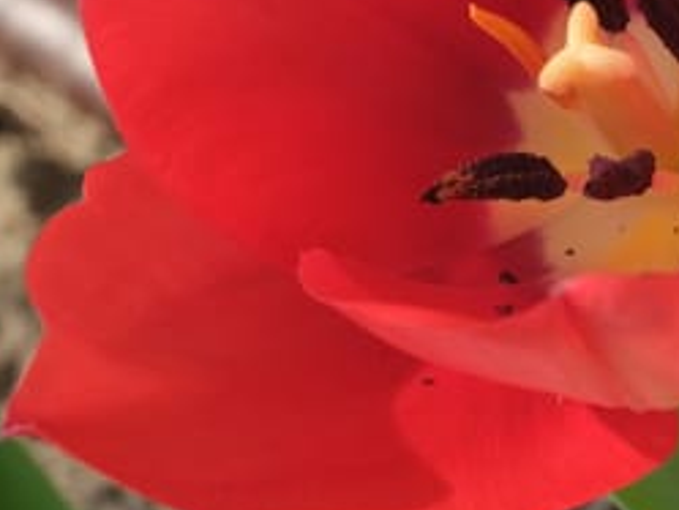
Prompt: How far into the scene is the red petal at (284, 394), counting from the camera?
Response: Close to 0.268 meters.

